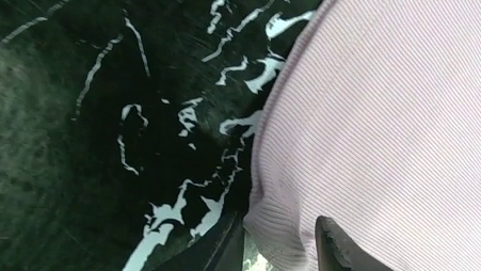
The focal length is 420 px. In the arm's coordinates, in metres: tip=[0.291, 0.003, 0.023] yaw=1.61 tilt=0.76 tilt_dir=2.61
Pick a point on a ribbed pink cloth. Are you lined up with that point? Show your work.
Ribbed pink cloth: pixel (444, 116)
Spot straight below the gripper: (270, 220)
Gap right in the picture ≈ 0.088 m
Gap up in the picture ≈ 0.036 m
Picture right, in the arm's axes = (cos(yaw), sin(yaw)) = (cos(1.61), sin(1.61)) = (-0.039, 0.999)
Picture up, in the arm's axes = (-sin(yaw), cos(yaw)) = (-0.999, -0.039)
Move = gap right × picture right + gap up × picture up = 0.088 × (-0.039, 0.999) + 0.036 × (-0.999, -0.039) = (-0.039, 0.087) m
Target = tip + move = (0.291, 0.003) + (-0.039, 0.087) = (0.252, 0.090) m
Length of the move = √((-0.039)² + 0.087²) = 0.095 m
Lined up (within 0.02 m)? 0.095 ≥ 0.02, so no
